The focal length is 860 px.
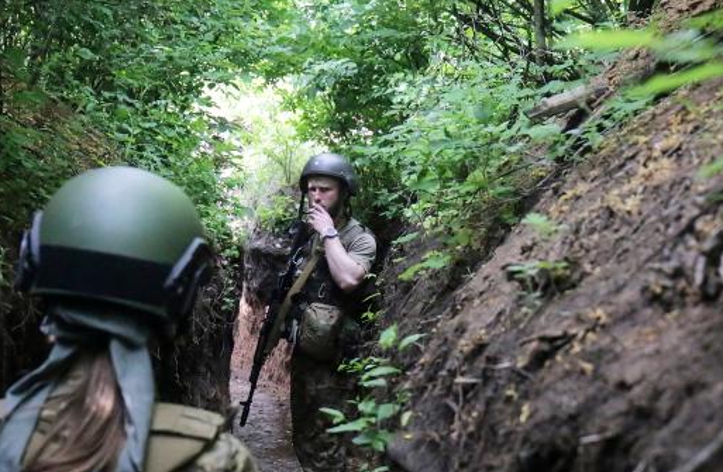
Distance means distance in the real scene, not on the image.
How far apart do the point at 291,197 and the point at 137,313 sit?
8222mm

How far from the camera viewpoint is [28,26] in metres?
5.36

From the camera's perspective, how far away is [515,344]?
2847 millimetres

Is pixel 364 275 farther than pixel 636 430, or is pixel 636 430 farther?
pixel 364 275

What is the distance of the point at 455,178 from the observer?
519cm

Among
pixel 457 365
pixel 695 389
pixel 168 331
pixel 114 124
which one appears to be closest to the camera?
pixel 695 389

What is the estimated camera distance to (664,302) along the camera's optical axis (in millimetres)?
2340

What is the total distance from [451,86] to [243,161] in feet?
20.7

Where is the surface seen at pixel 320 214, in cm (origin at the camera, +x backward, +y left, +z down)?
(-665, 32, -16)

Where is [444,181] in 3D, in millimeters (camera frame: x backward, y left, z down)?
(-5164, -492, -324)

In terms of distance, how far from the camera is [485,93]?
5014mm

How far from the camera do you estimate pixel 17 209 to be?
4.40 m

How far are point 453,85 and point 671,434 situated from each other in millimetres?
4301

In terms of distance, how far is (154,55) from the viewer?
658cm

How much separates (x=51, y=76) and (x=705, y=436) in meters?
5.41

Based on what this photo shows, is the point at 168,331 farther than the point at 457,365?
No

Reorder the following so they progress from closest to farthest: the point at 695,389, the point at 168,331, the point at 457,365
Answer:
the point at 695,389 < the point at 168,331 < the point at 457,365

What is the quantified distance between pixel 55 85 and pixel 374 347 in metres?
2.98

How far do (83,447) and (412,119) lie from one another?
3691 mm

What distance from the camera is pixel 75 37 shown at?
564 cm

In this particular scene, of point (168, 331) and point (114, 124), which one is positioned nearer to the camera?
point (168, 331)

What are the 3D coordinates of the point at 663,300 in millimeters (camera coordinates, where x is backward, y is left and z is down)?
(-2350, -814, 177)

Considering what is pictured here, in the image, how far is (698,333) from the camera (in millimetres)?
2067
